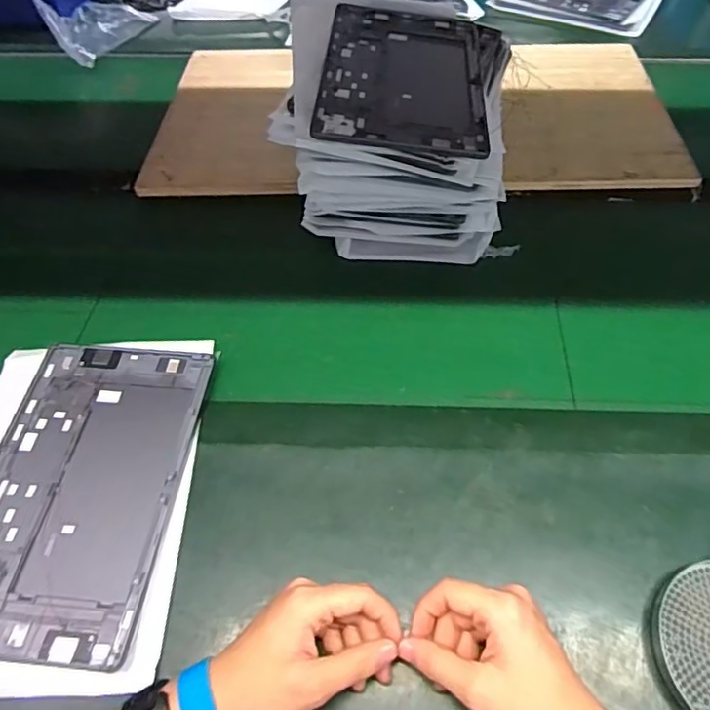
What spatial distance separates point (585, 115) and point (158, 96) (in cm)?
67.7

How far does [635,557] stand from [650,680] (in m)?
0.081

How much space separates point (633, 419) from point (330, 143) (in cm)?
37.4

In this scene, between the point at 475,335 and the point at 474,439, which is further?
the point at 475,335

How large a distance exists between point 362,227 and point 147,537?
354mm

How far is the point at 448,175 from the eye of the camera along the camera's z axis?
506 mm

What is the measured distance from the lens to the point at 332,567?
46.6cm

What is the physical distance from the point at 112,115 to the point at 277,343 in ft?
2.652

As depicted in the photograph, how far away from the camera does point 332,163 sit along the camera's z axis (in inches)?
20.18

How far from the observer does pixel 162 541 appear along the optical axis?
483 mm

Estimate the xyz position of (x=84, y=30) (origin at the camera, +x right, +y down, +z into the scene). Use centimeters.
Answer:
(-46.2, -55.8, 93.7)

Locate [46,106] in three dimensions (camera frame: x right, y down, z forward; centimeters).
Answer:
(-55.5, -45.2, 101.0)

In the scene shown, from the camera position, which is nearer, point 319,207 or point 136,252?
point 319,207

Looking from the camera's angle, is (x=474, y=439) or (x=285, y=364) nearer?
(x=474, y=439)

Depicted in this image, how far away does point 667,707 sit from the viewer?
40.4 centimetres

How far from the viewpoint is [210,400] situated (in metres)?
0.534

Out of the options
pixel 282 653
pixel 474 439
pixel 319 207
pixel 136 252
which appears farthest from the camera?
pixel 136 252

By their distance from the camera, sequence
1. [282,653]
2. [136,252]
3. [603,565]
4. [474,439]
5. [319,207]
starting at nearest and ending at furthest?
[282,653] < [603,565] < [474,439] < [319,207] < [136,252]

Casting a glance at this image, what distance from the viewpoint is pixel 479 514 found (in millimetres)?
475

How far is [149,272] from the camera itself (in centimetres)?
82.8

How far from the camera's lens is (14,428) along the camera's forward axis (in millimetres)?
538

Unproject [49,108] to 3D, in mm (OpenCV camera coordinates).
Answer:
(-553, -451, 1017)

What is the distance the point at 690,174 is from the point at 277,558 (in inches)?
25.27
